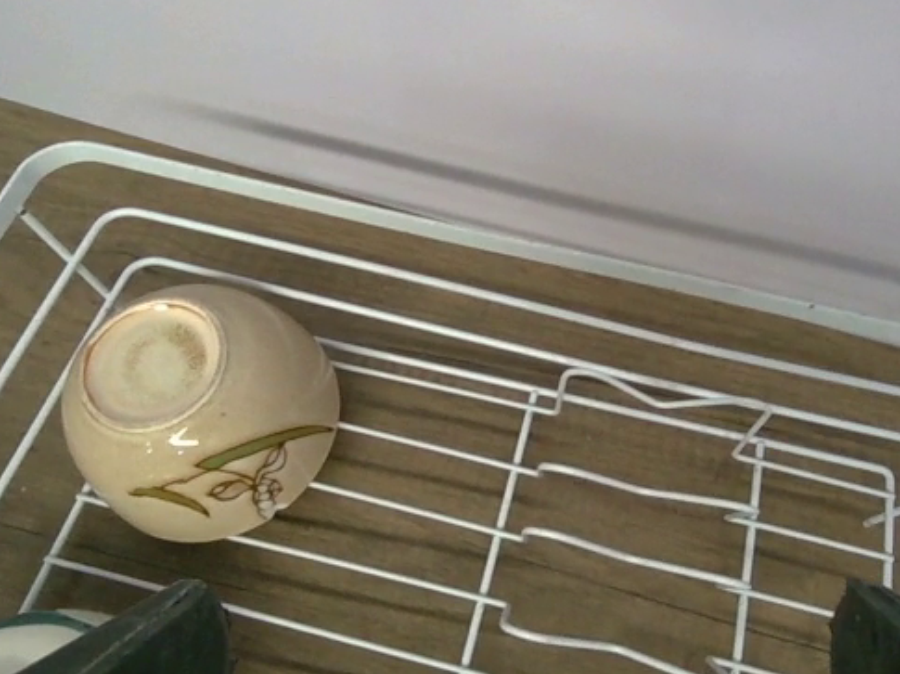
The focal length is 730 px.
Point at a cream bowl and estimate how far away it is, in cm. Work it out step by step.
Pixel: (201, 398)
Endpoints: (107, 503), (291, 319)
Apparent span = sqrt((291 - 107)**2 + (503 - 319)**2) = 260 px
Actual span ~ 10.4 cm
Depth = focal length * actual span / apparent span = 730 * 10.4 / 260 = 29.2 cm
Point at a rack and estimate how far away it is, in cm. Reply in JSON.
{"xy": [535, 385], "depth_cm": 37.3}
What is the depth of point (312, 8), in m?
0.30
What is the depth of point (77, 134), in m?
0.43
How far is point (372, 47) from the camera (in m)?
0.32
